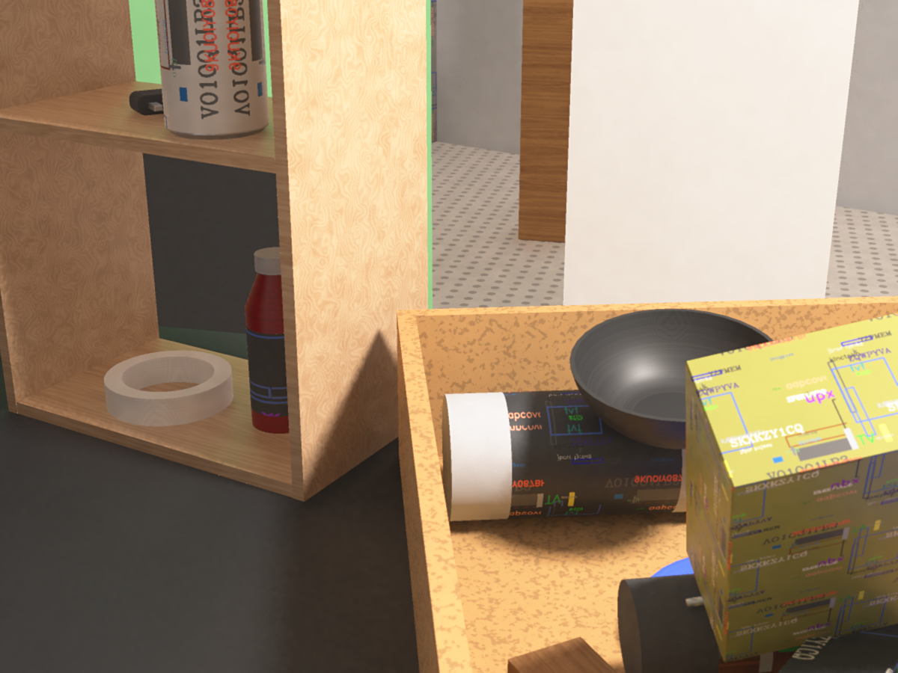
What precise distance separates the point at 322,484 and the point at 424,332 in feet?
0.444

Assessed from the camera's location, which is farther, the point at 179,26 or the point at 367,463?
the point at 367,463

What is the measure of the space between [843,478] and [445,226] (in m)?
3.251

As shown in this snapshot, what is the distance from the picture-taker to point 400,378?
0.890m

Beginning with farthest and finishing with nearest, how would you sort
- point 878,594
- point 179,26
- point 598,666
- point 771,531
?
1. point 179,26
2. point 598,666
3. point 878,594
4. point 771,531

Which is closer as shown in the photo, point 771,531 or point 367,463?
point 771,531

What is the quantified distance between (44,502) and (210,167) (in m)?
1.288

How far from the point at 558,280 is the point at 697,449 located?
271.3cm

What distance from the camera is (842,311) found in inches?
37.47

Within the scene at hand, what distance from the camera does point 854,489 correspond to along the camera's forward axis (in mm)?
510

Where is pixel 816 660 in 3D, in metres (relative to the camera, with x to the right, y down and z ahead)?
(0.169, 0.149, 0.575)

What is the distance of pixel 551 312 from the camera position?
0.933 meters

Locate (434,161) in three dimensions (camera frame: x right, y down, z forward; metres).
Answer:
(-0.053, -0.632, 4.506)

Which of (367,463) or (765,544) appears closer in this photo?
(765,544)

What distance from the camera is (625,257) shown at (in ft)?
6.687

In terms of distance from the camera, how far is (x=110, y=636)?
753 millimetres

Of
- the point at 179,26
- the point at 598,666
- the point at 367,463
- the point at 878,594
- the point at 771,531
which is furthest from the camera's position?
the point at 367,463

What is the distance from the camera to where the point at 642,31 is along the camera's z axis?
1.906 meters

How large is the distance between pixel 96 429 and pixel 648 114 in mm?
1190

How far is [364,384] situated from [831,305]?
36.0cm

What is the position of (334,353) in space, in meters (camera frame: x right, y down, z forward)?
(-0.083, 0.012, 0.907)

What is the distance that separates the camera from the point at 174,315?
7.365 feet

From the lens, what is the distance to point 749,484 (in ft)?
1.616
